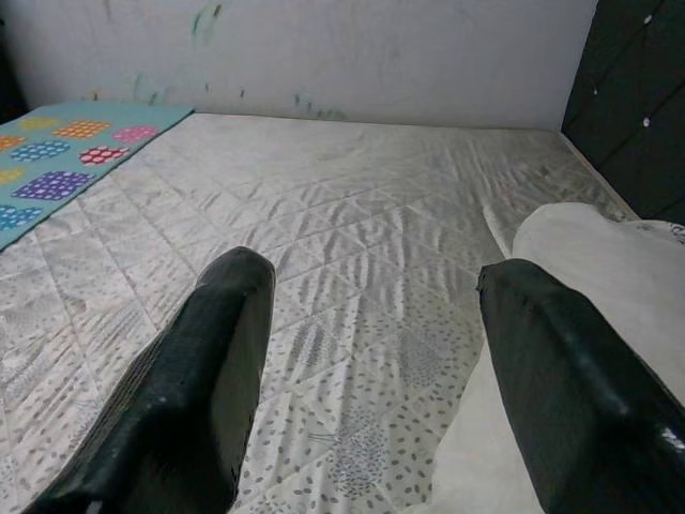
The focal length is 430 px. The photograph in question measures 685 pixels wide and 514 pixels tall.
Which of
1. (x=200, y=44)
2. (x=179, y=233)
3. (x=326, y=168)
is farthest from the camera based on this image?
(x=200, y=44)

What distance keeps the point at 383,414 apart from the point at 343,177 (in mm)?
674

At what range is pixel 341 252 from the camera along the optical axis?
82.4 cm

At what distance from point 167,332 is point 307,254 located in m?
0.750

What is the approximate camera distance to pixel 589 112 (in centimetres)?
117.9

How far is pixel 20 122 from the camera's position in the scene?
4.414ft

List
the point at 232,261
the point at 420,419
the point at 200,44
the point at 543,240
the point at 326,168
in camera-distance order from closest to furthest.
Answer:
the point at 232,261 → the point at 420,419 → the point at 543,240 → the point at 326,168 → the point at 200,44

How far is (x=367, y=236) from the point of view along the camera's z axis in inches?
34.27

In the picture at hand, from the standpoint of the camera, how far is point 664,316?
17.76 inches

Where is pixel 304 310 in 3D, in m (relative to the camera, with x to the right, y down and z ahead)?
(-0.056, 0.088, 0.693)

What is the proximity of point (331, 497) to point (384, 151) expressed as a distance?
0.950 m

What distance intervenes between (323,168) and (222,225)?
0.346 metres

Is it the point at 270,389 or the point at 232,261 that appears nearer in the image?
the point at 232,261

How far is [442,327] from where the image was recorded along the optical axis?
0.668 metres

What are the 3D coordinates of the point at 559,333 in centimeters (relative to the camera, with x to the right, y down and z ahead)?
(3.5, 1.3, 7.0)

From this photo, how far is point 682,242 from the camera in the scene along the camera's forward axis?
0.594 meters

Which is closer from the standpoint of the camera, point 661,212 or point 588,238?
point 588,238

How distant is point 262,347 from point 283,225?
2.689 feet

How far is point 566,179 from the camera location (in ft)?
3.561

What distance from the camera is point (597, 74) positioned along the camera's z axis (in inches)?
45.08

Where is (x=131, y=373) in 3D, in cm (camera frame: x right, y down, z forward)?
(-2.9, 1.7, 6.2)

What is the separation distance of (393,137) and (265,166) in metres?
0.414

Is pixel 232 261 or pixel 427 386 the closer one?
pixel 232 261
